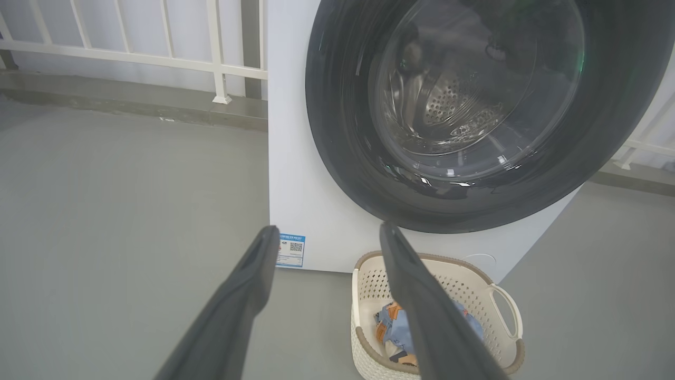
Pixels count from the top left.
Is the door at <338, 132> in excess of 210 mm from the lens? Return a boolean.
true
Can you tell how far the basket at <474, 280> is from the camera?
It's roughly 54.8 cm from the lens.
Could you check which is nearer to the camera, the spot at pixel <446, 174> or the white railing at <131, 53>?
The spot at pixel <446, 174> is the nearer one.
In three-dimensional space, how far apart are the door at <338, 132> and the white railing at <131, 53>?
It comes to 125.5 cm.
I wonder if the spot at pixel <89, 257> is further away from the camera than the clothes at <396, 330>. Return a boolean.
true
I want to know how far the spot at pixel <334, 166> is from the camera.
The depth is 41.4 cm.
